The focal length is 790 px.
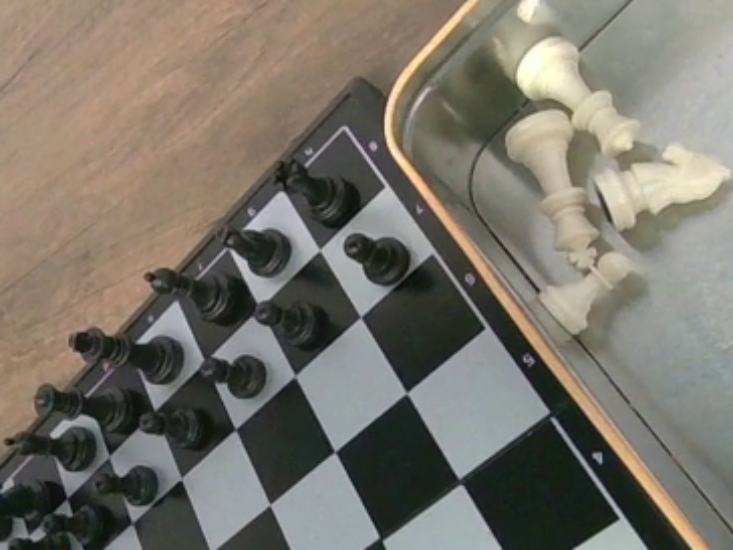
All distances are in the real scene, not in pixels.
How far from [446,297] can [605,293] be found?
46 millimetres

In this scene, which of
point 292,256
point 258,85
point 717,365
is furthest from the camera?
point 258,85

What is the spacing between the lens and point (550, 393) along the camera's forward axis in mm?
219

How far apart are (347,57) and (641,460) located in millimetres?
207

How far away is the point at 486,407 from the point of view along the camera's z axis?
22.8 centimetres

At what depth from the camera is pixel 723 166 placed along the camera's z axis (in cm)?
22.2

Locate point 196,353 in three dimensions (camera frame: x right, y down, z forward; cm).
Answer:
(-6.5, 3.0, 29.7)

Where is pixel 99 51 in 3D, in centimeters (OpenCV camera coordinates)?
(-14.2, -11.9, 41.9)

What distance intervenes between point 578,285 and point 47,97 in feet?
1.11

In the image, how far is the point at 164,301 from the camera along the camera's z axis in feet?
1.04

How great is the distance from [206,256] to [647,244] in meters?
0.16

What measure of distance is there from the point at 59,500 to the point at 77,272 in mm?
116

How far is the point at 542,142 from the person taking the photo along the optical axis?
9.34 inches

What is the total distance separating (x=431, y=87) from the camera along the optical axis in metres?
0.23

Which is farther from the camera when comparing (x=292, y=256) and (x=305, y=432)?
(x=292, y=256)

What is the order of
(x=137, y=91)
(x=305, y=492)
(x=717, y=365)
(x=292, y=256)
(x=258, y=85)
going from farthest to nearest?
(x=137, y=91), (x=258, y=85), (x=292, y=256), (x=305, y=492), (x=717, y=365)

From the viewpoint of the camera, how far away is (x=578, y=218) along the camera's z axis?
0.753 feet

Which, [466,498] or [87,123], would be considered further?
[87,123]

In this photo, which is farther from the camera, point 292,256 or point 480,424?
point 292,256

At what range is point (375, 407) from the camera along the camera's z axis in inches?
9.76

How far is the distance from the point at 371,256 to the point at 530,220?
0.05 m

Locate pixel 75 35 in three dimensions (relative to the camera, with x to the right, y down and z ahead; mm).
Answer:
(-162, -133, 436)

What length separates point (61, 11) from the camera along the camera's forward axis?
1.485 ft
